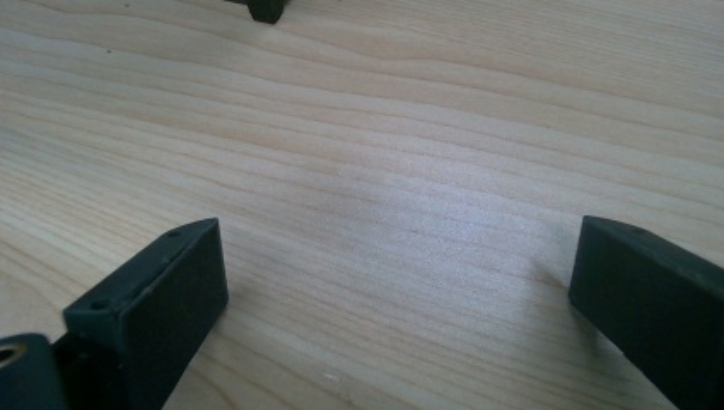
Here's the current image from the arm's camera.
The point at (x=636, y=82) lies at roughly 13.0 centimetres from the camera.
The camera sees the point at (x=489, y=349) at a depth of 9.0 centimetres.
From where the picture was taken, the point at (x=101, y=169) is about 11.6 centimetres away.
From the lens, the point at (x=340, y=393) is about 8.6 centimetres away.
